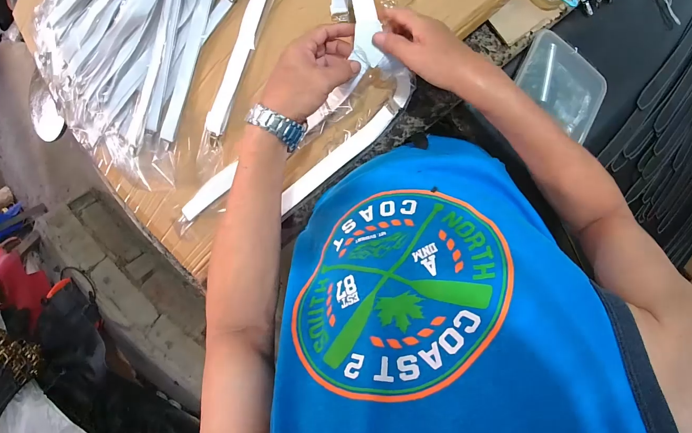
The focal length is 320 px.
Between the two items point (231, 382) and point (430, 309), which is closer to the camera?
point (430, 309)

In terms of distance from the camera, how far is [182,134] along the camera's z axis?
0.480 meters

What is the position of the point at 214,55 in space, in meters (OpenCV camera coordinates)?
(-0.204, -0.243, 0.421)

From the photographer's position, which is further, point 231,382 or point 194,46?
point 194,46

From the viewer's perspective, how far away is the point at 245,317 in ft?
1.012

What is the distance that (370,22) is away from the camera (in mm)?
313

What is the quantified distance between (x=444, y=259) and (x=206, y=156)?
410 mm

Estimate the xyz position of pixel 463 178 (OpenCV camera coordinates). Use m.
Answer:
(0.119, -0.037, 0.309)

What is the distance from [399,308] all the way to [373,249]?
0.063 m

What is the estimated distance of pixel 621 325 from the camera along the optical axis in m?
0.133

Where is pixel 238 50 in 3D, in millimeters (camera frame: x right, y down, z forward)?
(-160, -243, 414)

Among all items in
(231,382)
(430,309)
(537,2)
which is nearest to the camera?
(430,309)

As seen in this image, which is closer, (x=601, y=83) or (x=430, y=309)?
(x=430, y=309)

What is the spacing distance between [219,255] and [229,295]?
43 mm

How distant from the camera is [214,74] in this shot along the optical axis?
0.436 meters

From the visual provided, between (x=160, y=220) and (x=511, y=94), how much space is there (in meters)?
0.600

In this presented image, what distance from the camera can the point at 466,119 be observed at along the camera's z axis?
471 millimetres

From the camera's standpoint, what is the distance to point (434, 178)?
31.1 cm

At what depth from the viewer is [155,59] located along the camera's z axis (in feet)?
1.304

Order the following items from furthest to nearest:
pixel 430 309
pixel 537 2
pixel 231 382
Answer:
pixel 537 2 → pixel 231 382 → pixel 430 309

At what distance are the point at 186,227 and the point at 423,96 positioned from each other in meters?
0.455

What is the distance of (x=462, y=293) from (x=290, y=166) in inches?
13.54

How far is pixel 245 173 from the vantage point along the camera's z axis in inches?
11.86
